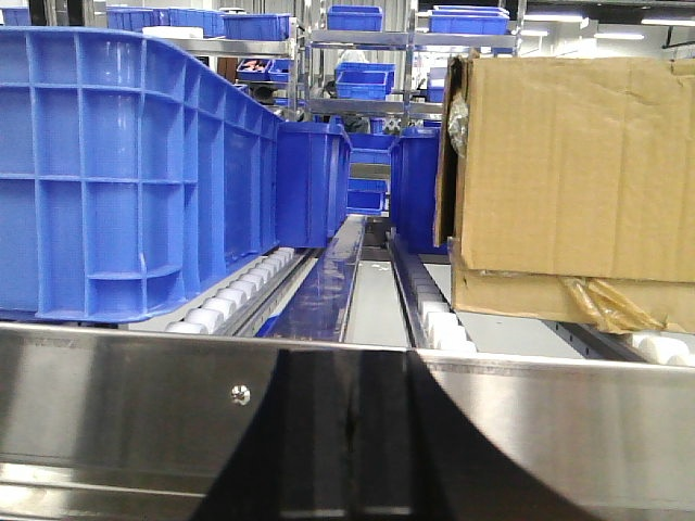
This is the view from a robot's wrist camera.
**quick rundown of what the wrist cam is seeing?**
Looks like an industrial workspace with plastic bins and a cardboard box sitting on roller tracks behind a metal ledge. Shelving with more bins is in the background under overhead lights. Dark, blurry gripper parts are at the bottom centre.

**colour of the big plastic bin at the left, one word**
blue

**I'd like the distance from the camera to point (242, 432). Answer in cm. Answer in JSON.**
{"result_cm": 25.0}

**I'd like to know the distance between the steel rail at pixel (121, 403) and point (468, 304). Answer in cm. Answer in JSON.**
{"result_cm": 27.0}

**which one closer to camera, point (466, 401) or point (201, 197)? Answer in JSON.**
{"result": "point (466, 401)"}

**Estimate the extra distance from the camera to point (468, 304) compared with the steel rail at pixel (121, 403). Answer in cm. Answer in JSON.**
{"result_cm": 17.7}

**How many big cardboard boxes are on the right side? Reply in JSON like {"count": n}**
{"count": 1}

